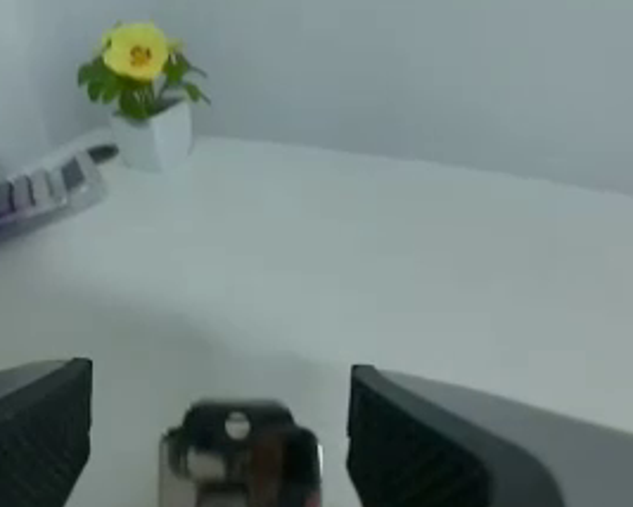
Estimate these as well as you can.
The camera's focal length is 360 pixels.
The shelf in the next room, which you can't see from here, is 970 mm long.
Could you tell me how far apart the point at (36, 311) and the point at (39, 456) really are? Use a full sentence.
The segment joining the point at (36, 311) and the point at (39, 456) has a length of 18.6 cm.

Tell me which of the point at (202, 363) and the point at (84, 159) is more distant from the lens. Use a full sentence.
Comparing how far the point at (202, 363) and the point at (84, 159) are from the camera, the farther is the point at (84, 159).

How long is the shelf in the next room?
The shelf in the next room is 970 mm long.

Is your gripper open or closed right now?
Open

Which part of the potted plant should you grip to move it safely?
The pot, gently, keeping it upright

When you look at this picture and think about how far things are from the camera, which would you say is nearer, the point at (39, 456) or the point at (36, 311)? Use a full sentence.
Comparing the point at (39, 456) and the point at (36, 311), the smaller distance from the camera belongs to the point at (39, 456).

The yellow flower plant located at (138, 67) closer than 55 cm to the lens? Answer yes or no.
yes

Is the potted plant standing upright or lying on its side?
Standing upright

